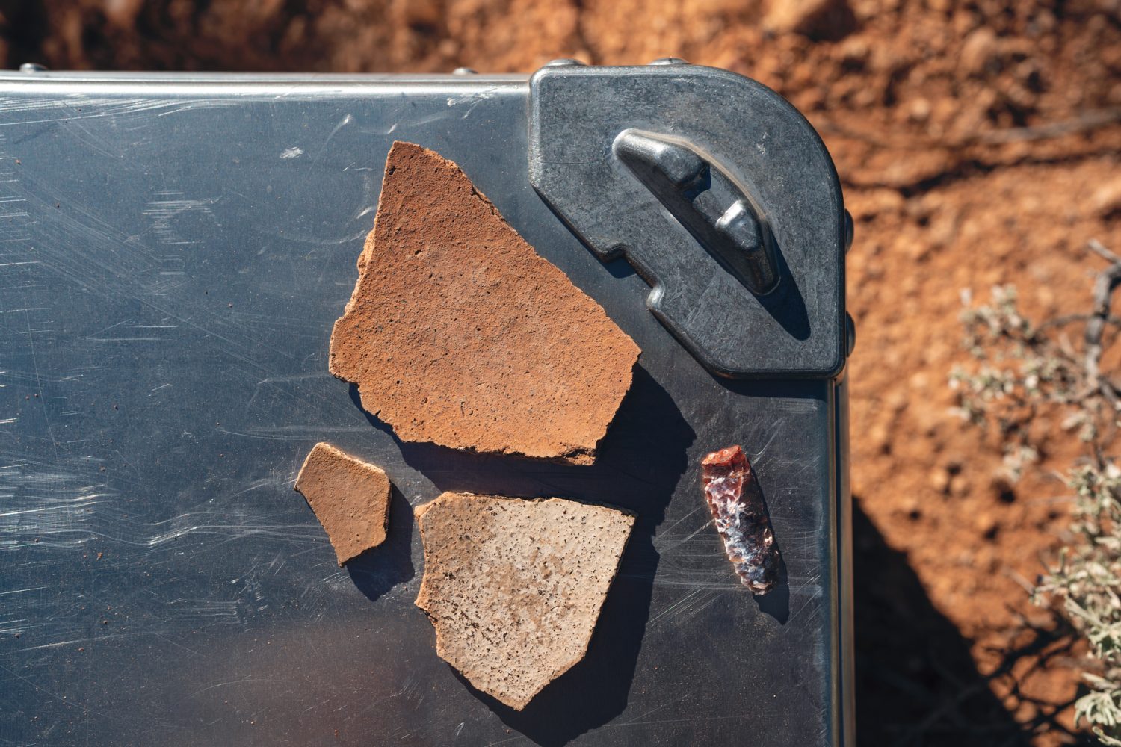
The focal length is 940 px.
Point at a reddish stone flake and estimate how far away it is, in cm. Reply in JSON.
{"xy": [741, 518], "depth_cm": 23.0}
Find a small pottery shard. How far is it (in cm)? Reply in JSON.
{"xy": [474, 326], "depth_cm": 22.8}
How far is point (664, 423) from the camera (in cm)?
23.2
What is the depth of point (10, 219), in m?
0.228
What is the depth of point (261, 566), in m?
0.230
